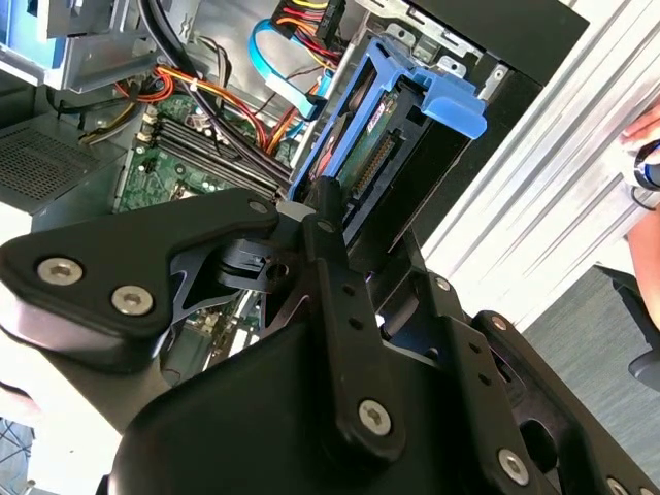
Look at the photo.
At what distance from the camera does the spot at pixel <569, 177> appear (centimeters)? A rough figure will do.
Around 43 centimeters.

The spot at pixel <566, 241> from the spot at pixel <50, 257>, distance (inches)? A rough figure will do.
Around 20 inches.

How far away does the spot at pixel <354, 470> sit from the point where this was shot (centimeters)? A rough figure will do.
Around 6 centimeters.

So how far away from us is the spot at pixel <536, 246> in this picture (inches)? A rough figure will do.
Around 19 inches.

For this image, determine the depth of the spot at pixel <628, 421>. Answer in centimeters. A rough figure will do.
Around 187 centimeters.

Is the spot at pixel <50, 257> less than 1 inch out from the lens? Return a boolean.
False

